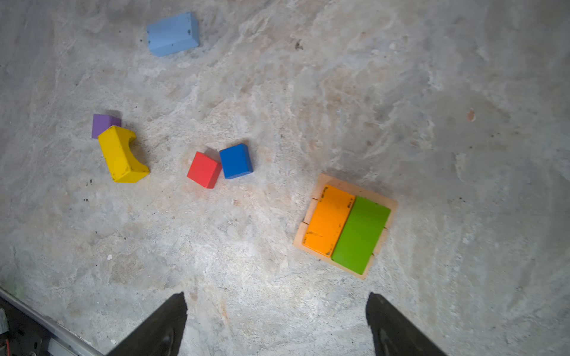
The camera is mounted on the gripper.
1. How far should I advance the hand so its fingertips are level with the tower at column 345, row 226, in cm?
8.4 cm.
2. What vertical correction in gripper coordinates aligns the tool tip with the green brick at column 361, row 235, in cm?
You'd move 2.4 cm down.
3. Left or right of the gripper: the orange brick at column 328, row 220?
Easy: right.
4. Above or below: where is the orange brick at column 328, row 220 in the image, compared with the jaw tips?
The orange brick at column 328, row 220 appears above the jaw tips in the image.
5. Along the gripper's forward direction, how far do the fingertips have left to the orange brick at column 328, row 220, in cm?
The orange brick at column 328, row 220: 9.0 cm.
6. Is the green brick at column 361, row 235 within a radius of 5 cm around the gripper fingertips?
No.
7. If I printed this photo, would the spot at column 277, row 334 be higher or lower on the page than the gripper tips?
In the photo, the spot at column 277, row 334 appears lower than the gripper tips.
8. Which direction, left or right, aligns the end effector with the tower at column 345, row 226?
Right, I think.
